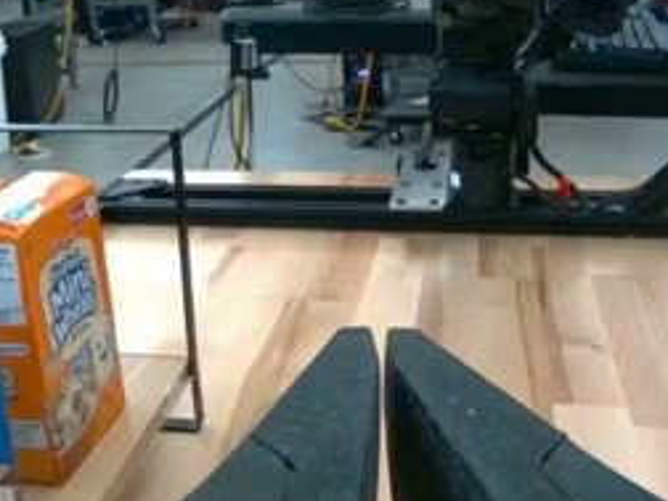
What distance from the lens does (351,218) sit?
801mm

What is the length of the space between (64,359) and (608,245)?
1.697 feet

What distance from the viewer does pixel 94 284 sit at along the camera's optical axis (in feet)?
1.335

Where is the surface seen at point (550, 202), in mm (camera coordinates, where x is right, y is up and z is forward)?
(198, 45, 798)

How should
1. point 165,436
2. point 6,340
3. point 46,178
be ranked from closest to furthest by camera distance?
point 6,340 → point 46,178 → point 165,436

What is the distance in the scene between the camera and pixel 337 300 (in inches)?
26.15

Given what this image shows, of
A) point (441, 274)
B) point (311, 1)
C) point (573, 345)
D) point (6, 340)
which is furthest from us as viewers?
point (311, 1)

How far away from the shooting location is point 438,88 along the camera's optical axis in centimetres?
73.5

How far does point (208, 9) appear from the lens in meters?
5.637

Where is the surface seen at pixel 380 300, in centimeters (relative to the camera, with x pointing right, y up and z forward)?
(3.5, -3.8, 66.2)

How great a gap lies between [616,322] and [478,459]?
580 millimetres

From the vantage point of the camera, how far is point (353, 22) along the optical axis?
117.1 centimetres

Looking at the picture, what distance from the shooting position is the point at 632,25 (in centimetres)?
135.8

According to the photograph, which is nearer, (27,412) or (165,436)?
(27,412)

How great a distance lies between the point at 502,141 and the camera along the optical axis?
0.763 m

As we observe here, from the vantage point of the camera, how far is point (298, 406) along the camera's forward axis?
0.268ft

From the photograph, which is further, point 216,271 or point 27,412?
point 216,271

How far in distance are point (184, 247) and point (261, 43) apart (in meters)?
0.849

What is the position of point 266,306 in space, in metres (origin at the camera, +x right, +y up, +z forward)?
(-0.052, -0.042, 0.657)

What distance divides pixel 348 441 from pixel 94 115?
4831 mm

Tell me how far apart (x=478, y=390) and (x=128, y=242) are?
2.375ft

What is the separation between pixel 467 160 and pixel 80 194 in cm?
45.7

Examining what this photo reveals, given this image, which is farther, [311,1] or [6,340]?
[311,1]
